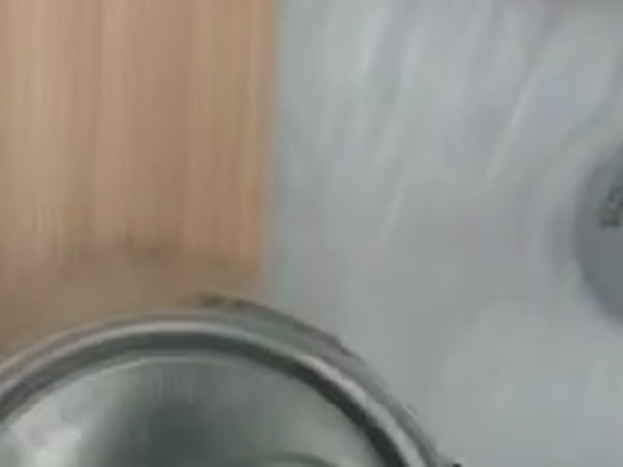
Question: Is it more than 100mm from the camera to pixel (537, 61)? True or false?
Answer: True

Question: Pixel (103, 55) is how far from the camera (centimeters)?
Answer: 20.4cm

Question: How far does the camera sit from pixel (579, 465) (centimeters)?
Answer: 27.7cm

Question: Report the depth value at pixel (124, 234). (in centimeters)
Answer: 20.3cm

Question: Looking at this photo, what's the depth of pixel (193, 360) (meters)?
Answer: 0.082m

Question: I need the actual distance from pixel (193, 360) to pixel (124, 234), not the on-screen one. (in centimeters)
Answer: 12.5cm

